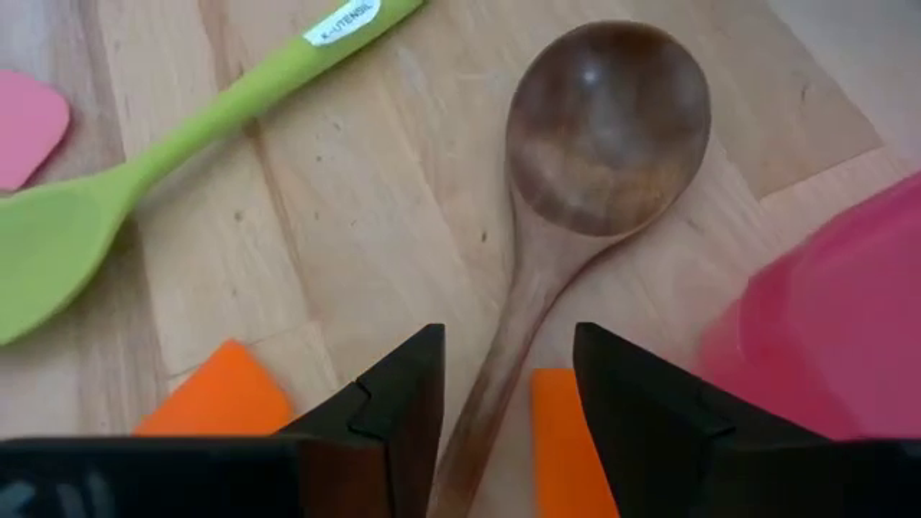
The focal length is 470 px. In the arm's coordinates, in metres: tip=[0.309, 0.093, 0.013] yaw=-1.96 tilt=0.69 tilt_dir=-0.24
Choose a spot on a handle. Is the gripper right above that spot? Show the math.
Handle: at (502, 346)
Going straight down, the gripper lands at: (510, 354)
Error right in the image ≈ -0.002 m
Error up in the image ≈ 0.002 m
Image right, in the arm's axes = (cos(yaw), sin(yaw)) = (cos(-1.96), sin(-1.96)) = (-0.379, -0.925)
Image up, in the arm's axes = (-sin(yaw), cos(yaw)) = (0.925, -0.379)
Move = error right * image right + error up * image up = -0.002 * (-0.379, -0.925) + 0.002 * (0.925, -0.379) = (0.003, 0.001) m
New position = tip + move = (0.309, 0.093) + (0.003, 0.001) = (0.312, 0.094) m
Distance to move = sqrt(0.003^2 + 0.001^2) = 0.003 m
Lined up (within 0.02 m)? 0.003 < 0.02, so yes
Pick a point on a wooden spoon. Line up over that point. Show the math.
Wooden spoon: at (605, 130)
Going straight down, the gripper lands at: (510, 354)
Error right in the image ≈ 0.030 m
Error up in the image ≈ 0.064 m
Image right, in the arm's axes = (cos(yaw), sin(yaw)) = (cos(-1.96), sin(-1.96)) = (-0.379, -0.925)
Image up, in the arm's axes = (-sin(yaw), cos(yaw)) = (0.925, -0.379)
Move = error right * image right + error up * image up = 0.030 * (-0.379, -0.925) + 0.064 * (0.925, -0.379) = (0.048, -0.052) m
New position = tip + move = (0.309, 0.093) + (0.048, -0.052) = (0.357, 0.041) m
Distance to move = sqrt(0.048^2 + (-0.052)^2) = 0.071 m
Lined up already (within 0.02 m)? 0.071 >= 0.02, so no
